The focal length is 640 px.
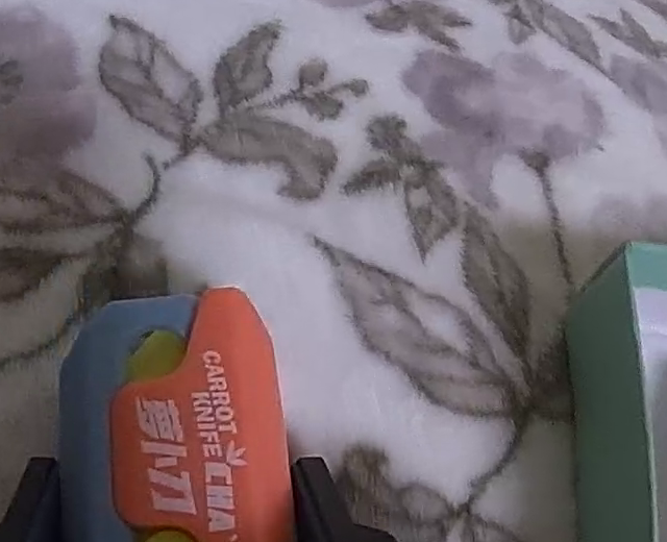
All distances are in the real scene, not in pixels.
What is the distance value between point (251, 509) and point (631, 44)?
227mm

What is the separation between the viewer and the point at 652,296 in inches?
5.77

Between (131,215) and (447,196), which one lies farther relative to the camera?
(447,196)

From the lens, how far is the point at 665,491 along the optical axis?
0.135 metres

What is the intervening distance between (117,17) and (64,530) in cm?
15.2

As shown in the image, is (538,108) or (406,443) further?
(538,108)

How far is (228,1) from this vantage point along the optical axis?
192mm

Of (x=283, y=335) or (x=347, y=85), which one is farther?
(x=347, y=85)

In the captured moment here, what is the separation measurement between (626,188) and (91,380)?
161mm

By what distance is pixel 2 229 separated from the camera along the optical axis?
13.8 centimetres

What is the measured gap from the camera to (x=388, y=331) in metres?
0.143

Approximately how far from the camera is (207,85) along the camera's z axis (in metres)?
0.171

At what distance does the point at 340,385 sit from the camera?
0.441 feet

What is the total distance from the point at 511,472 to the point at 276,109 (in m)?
0.109

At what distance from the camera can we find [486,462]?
0.434 feet

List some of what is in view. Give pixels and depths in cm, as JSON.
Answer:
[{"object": "teal box", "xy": [601, 366], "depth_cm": 13.1}]

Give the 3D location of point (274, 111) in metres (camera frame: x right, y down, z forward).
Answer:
(-0.015, -0.043, 0.170)

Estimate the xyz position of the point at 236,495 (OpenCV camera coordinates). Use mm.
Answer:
(-15, 36, 99)
